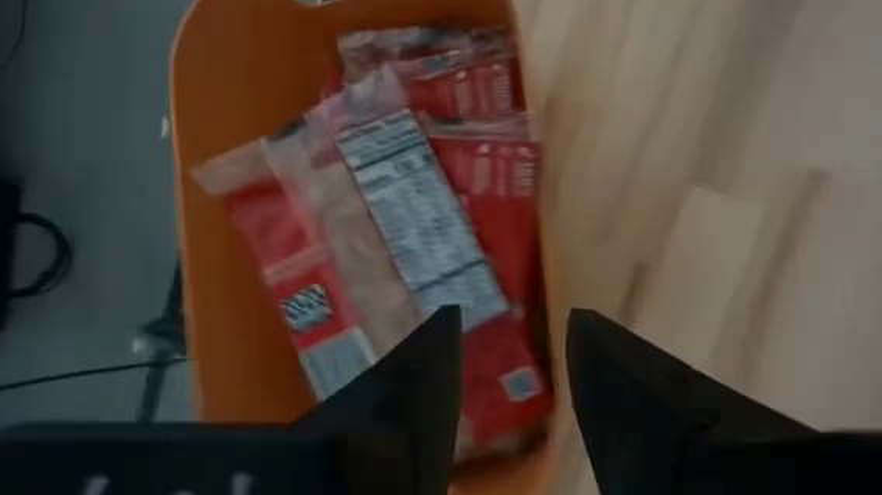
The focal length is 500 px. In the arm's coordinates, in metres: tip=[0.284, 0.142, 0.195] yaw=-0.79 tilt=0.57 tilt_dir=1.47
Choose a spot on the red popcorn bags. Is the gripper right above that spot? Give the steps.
Red popcorn bags: at (472, 180)
Going straight down, the gripper lands at: (624, 303)
Error right in the image ~ -0.055 m
Error up in the image ~ 0.059 m
Image right, in the arm's axes = (cos(yaw), sin(yaw)) = (cos(-0.79), sin(-0.79)) = (0.704, -0.710)
Image up, in the arm's axes = (-sin(yaw), cos(yaw)) = (0.710, 0.704)
Move = error right * image right + error up * image up = -0.055 * (0.704, -0.710) + 0.059 * (0.710, 0.704) = (0.003, 0.081) m
Target = tip + move = (0.284, 0.142) + (0.003, 0.081) = (0.287, 0.223) m
Length of the move = sqrt(0.003**2 + 0.081**2) = 0.081 m
Lined up (within 0.02 m)? 0.081 >= 0.02, so no
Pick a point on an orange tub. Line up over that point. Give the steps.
Orange tub: at (210, 117)
Going straight down, the gripper lands at: (624, 303)
Error right in the image ~ -0.194 m
Error up in the image ~ 0.101 m
Image right, in the arm's axes = (cos(yaw), sin(yaw)) = (cos(-0.79), sin(-0.79)) = (0.704, -0.710)
Image up, in the arm's axes = (-sin(yaw), cos(yaw)) = (0.710, 0.704)
Move = error right * image right + error up * image up = -0.194 * (0.704, -0.710) + 0.101 * (0.710, 0.704) = (-0.065, 0.209) m
Target = tip + move = (0.284, 0.142) + (-0.065, 0.209) = (0.219, 0.351) m
Length of the move = sqrt((-0.065)**2 + 0.209**2) = 0.219 m
Lined up before the move (within 0.02 m)? 0.219 >= 0.02, so no
